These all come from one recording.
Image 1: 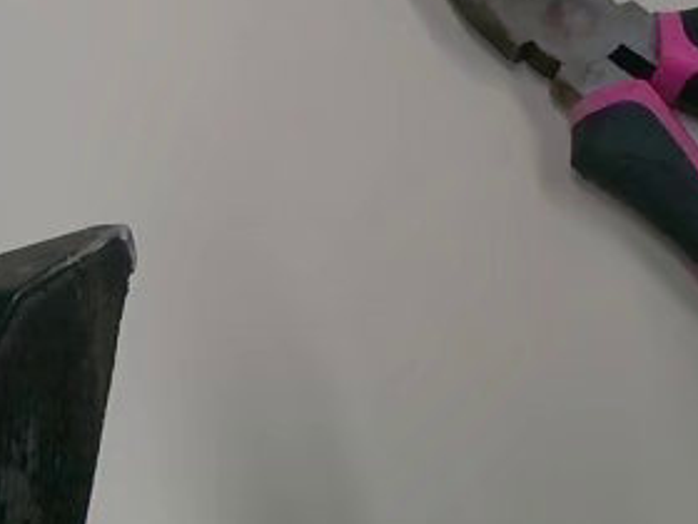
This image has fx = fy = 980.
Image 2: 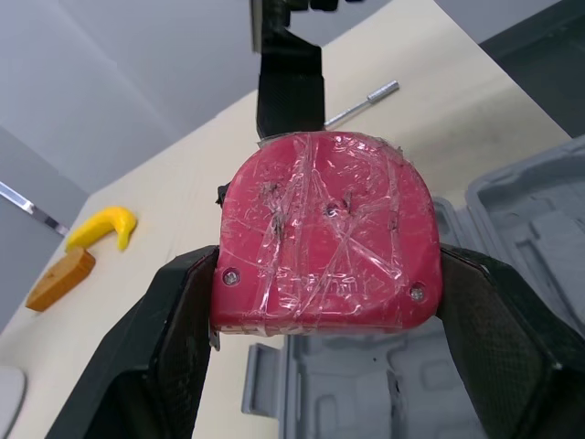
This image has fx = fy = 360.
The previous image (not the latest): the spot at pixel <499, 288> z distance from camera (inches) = 8.0
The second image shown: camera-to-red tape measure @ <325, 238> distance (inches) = 3.6
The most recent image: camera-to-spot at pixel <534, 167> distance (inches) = 8.0
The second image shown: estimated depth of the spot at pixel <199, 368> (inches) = 3.3
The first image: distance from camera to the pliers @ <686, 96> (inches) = 8.0
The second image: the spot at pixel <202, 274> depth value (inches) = 3.4
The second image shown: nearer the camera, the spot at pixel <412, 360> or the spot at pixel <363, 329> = spot at pixel <363, 329>
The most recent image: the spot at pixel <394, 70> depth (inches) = 15.9
